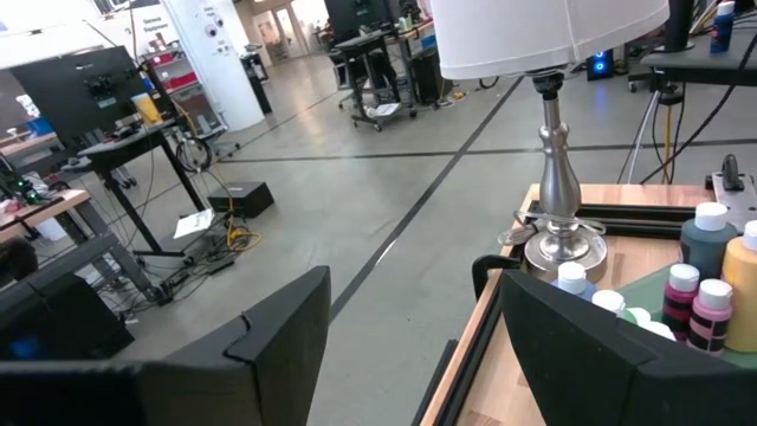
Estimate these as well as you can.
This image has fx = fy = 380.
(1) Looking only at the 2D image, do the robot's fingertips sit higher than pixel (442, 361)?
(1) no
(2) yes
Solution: (2) yes
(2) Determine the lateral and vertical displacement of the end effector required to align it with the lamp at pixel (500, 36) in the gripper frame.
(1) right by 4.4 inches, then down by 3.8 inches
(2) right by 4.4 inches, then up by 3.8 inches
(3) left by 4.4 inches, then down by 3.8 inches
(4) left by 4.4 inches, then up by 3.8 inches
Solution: (2) right by 4.4 inches, then up by 3.8 inches
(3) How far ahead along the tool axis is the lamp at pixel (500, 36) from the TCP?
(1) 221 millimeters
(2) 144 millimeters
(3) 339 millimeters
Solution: (3) 339 millimeters
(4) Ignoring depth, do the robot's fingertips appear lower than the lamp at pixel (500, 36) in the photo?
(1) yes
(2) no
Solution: (1) yes
